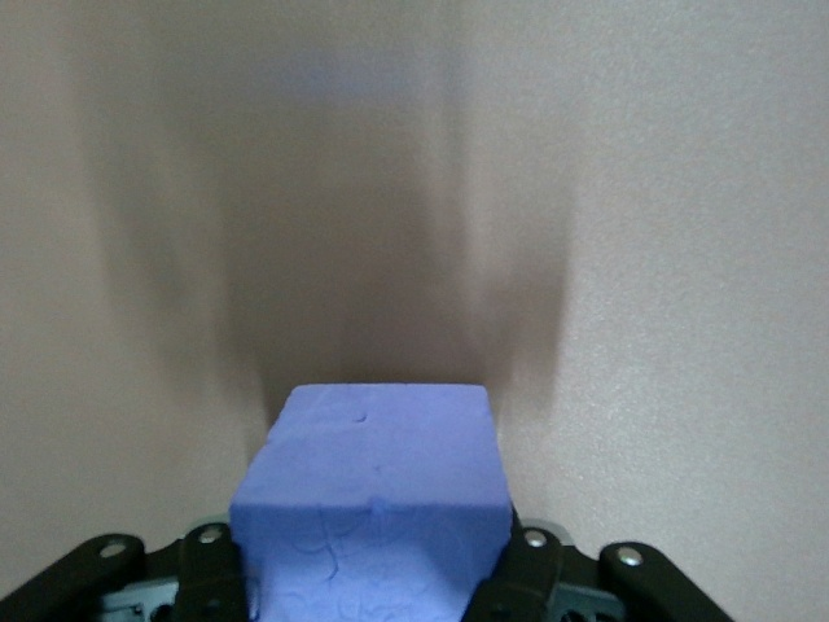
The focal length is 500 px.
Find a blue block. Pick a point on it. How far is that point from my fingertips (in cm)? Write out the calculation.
Where the fingertips would meet: pixel (387, 506), depth ≈ 16.4 cm
Blue block: pixel (372, 508), depth ≈ 10.3 cm
Forward = object depth - fingertip depth = 10.3 - 16.4 = -6.1 cm
Right of the fingertips ≈ 0.1 cm
Down from the fingertips ≈ -2.3 cm
Total distance = √(forward² + right² + down²) = √((-6.1)² + 0.1² + (-2.3)²) = 6.5 cm
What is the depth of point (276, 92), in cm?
14.1
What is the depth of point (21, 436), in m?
0.191
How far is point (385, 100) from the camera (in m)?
0.137
